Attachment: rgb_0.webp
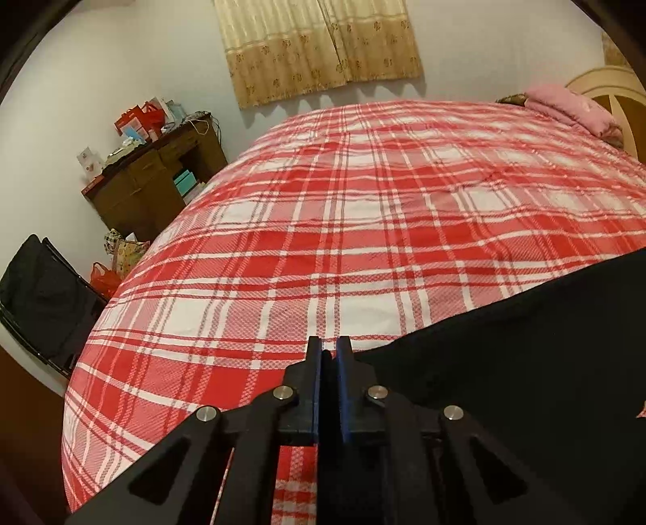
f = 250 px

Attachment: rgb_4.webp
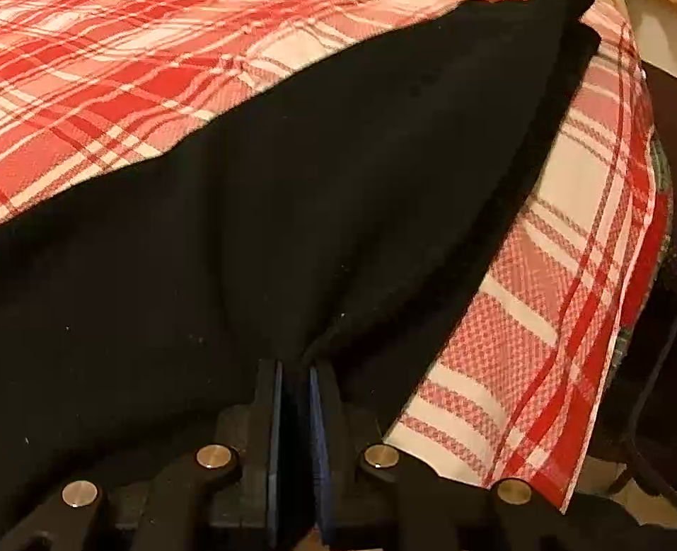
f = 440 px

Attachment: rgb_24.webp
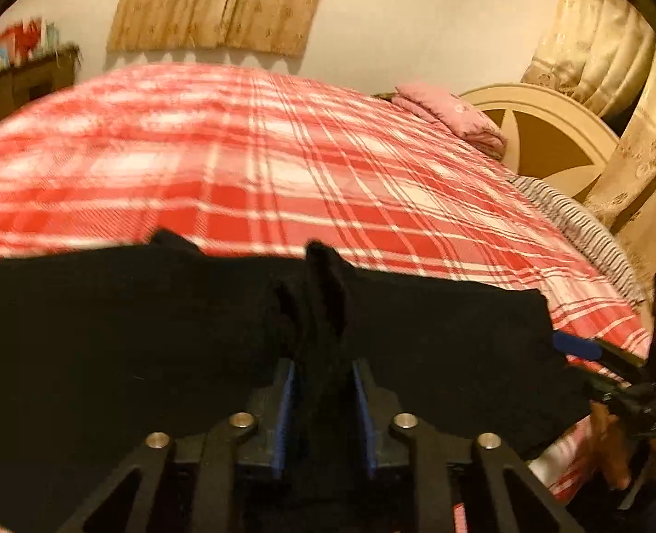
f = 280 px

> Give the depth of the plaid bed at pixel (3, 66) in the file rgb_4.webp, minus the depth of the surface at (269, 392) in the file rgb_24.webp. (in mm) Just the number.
179
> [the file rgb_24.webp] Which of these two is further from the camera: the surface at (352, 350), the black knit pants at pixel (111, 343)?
surface at (352, 350)
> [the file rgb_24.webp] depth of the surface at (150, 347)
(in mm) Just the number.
99
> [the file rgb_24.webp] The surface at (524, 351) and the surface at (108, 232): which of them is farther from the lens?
surface at (524, 351)
